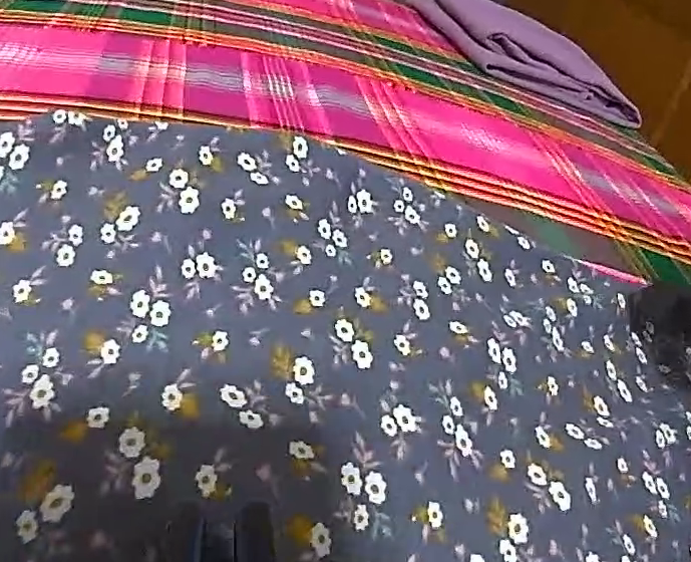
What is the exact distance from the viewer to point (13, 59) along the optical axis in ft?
0.929

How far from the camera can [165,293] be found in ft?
0.566

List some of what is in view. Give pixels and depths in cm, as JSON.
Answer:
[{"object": "grey-blue floral cloth", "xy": [129, 340], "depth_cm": 15.6}, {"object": "folded purple cloth", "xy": [531, 54], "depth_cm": 57.4}, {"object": "pink plaid sheet", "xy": [190, 59], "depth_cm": 34.0}]

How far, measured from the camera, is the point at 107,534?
114 millimetres

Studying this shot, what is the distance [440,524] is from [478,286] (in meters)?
0.104

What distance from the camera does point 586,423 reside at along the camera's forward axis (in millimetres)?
201

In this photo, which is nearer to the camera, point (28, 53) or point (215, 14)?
point (28, 53)

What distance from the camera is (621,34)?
1182 millimetres

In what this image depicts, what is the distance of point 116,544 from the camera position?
0.113 metres

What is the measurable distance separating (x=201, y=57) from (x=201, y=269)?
0.214 metres

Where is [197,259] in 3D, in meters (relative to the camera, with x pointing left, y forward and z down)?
(0.045, 0.185, -0.007)

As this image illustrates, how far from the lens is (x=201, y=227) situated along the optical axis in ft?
0.632

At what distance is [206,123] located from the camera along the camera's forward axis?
282 millimetres

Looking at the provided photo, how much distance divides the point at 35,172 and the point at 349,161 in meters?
0.120

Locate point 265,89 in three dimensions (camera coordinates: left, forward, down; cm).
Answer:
(4.2, 33.4, -10.8)

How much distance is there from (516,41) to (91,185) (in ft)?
1.632

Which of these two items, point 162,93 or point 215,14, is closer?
point 162,93

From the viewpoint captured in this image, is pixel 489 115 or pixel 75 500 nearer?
pixel 75 500
